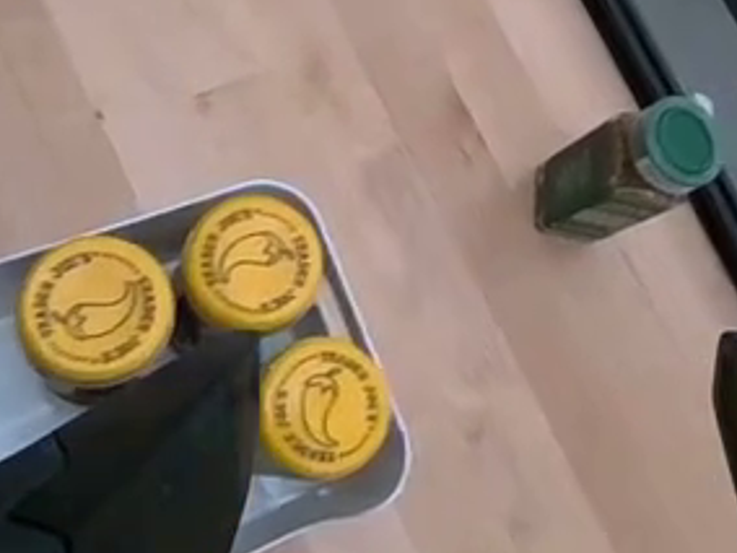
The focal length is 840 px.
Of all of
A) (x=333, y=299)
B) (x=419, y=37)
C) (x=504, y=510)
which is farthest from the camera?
(x=419, y=37)

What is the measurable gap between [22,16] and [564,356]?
32.6cm

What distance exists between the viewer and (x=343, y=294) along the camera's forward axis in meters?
0.342

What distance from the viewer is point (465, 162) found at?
1.526ft

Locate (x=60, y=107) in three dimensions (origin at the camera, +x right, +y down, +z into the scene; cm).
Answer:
(-14.5, -8.0, 40.2)

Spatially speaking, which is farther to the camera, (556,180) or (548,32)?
(548,32)

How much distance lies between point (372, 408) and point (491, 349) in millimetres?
158

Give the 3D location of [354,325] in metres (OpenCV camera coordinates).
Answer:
(-0.005, 0.019, 0.343)

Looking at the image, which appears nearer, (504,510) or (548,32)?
(504,510)

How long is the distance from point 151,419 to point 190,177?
1.140ft

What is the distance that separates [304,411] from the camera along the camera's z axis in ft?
0.971

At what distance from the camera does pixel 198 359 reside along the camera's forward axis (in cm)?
9.6

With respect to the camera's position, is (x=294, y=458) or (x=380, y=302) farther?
(x=380, y=302)

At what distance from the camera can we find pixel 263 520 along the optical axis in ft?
1.246

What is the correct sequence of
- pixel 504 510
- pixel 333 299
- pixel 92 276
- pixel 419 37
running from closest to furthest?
pixel 92 276, pixel 333 299, pixel 504 510, pixel 419 37

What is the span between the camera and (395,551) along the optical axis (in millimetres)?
412

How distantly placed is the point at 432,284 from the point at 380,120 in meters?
0.093

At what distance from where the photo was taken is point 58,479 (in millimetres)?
69

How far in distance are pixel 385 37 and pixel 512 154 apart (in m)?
0.097

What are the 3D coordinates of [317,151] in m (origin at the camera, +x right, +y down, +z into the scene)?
(-0.026, -0.065, 0.439)

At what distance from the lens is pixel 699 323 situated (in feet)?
1.617

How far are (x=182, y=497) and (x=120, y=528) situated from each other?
1.3 centimetres

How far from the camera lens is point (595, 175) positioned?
414 mm
